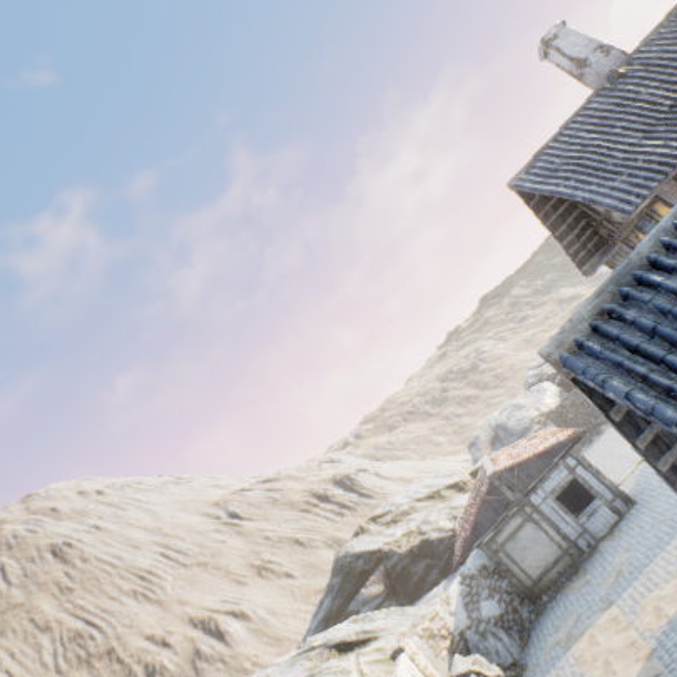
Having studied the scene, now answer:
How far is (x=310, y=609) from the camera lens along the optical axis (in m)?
51.7

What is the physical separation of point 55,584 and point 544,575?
60278 mm

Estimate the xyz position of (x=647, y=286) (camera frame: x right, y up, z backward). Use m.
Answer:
(2.51, 0.47, -4.57)

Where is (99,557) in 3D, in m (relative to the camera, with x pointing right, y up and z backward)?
(-29.02, -25.63, -66.80)

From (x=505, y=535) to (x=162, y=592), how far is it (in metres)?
46.6

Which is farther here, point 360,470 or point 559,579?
point 360,470

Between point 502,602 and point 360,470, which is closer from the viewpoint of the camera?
point 502,602

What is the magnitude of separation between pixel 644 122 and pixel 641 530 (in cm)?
1486

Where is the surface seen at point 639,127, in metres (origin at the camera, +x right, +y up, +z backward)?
(7.44, 5.33, -13.27)

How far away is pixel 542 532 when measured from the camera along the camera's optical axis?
80.1 ft

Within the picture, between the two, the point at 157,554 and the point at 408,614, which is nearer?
the point at 408,614

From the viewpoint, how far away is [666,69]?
1385 centimetres

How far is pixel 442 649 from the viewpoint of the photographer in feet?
71.7

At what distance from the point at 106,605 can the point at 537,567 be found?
50.6 metres

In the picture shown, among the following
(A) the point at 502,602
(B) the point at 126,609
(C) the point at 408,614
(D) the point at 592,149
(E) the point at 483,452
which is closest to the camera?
(D) the point at 592,149

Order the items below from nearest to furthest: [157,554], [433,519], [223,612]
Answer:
[433,519], [223,612], [157,554]

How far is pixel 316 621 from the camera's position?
37.3 metres

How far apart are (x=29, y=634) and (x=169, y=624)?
16.4m

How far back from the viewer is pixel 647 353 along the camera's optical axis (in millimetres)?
4276

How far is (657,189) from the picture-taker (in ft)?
39.3

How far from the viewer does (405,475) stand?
232ft

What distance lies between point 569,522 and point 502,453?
8196 millimetres

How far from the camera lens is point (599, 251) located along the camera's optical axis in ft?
54.3
